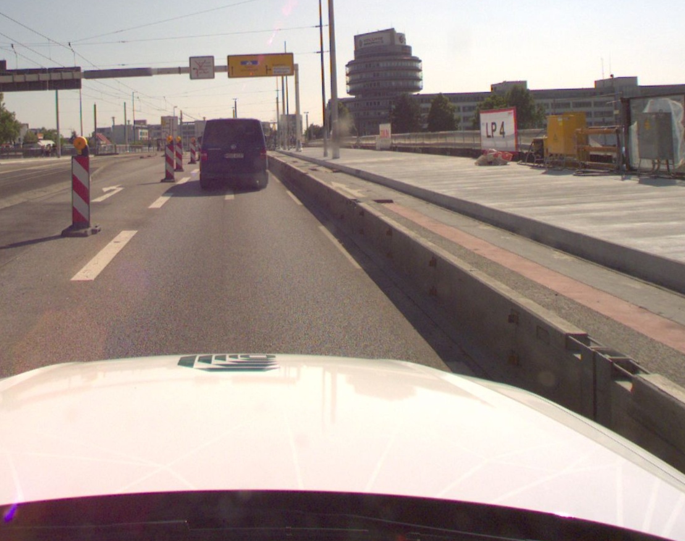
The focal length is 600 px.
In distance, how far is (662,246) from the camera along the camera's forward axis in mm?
7585

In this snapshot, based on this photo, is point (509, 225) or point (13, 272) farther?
point (509, 225)

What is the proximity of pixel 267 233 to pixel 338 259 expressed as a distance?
1.79m

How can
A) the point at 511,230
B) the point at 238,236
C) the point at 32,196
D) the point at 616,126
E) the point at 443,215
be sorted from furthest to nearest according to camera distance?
the point at 616,126 → the point at 32,196 → the point at 443,215 → the point at 511,230 → the point at 238,236

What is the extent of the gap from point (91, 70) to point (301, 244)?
47634 millimetres

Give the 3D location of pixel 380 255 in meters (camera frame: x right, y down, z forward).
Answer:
(0.38, -0.18, 7.26)

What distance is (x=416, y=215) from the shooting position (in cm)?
1175

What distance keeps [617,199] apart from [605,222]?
92.3 inches

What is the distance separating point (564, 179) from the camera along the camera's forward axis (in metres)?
14.8

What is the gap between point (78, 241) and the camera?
8.19 meters

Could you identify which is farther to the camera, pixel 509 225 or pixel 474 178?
pixel 474 178

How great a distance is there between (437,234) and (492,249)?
837 mm

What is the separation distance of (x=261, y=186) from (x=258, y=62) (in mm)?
37414

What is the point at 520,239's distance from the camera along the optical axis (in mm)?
9485

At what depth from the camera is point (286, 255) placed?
295 inches

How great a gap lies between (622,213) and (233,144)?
880 cm

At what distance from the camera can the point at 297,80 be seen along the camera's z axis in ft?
167

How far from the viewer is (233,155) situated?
15078mm

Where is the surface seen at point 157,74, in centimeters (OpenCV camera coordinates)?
(-1614, -1649, 4870)

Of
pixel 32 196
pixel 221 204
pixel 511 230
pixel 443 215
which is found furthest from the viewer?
pixel 32 196

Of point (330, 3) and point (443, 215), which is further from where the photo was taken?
point (330, 3)

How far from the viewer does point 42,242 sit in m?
8.09

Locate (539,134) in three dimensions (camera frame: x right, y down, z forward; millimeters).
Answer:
(6614, -4691, 22005)
